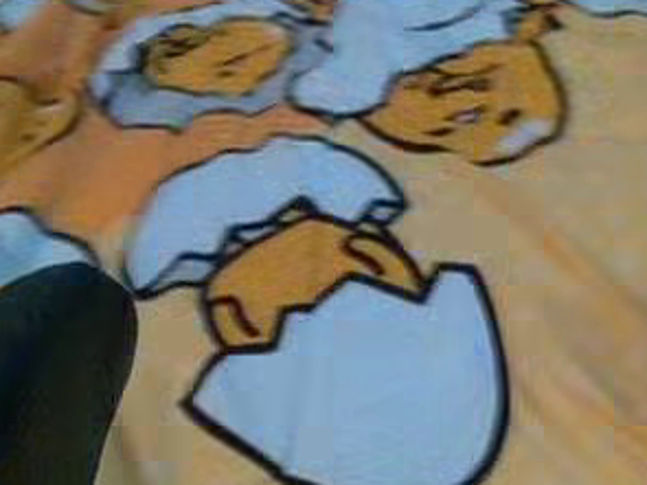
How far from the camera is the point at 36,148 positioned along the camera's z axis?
542mm

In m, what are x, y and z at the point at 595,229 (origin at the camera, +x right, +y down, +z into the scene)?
(0.123, -0.006, 0.401)

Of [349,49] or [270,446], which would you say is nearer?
[270,446]

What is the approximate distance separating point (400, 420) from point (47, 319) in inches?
10.48

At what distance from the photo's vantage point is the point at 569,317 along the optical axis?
0.364 metres

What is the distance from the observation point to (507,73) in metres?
0.526

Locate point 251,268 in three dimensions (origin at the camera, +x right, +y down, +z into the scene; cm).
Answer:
(-3.3, 1.2, 41.6)

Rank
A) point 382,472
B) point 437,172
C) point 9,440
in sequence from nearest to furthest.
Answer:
point 9,440 < point 382,472 < point 437,172

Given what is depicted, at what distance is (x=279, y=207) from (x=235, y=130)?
0.094 meters

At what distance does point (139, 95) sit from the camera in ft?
1.936

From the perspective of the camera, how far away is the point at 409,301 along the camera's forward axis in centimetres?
38.5

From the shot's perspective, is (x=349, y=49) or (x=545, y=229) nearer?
(x=545, y=229)

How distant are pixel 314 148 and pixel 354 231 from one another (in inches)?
3.23

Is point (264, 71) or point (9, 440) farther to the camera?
point (264, 71)

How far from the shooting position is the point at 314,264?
0.413 metres

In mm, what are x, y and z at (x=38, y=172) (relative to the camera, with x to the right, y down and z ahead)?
(-165, -41, 520)

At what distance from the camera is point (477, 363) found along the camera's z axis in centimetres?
35.4

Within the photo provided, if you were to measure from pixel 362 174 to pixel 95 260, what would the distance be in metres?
0.142

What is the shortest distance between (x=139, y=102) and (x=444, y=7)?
0.217 m

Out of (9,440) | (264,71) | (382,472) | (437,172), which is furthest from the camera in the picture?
(264,71)

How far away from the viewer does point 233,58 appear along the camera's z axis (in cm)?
61.4

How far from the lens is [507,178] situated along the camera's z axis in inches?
17.43
